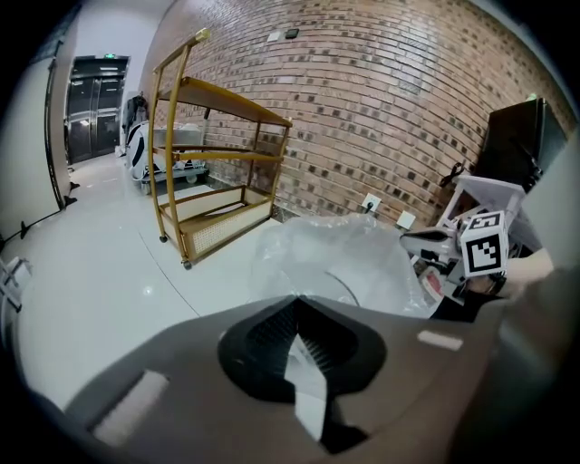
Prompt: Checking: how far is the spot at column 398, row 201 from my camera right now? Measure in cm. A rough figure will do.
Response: Looks like 66 centimetres.

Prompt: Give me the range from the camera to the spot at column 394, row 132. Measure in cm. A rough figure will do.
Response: That's 53 centimetres.

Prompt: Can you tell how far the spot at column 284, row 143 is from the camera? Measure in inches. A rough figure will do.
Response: 30 inches, roughly.

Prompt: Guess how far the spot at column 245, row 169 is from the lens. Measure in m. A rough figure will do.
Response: About 1.00 metres.

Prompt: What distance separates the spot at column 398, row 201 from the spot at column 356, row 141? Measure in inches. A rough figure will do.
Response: It comes to 16 inches.

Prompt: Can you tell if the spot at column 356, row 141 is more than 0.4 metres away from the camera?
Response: Yes

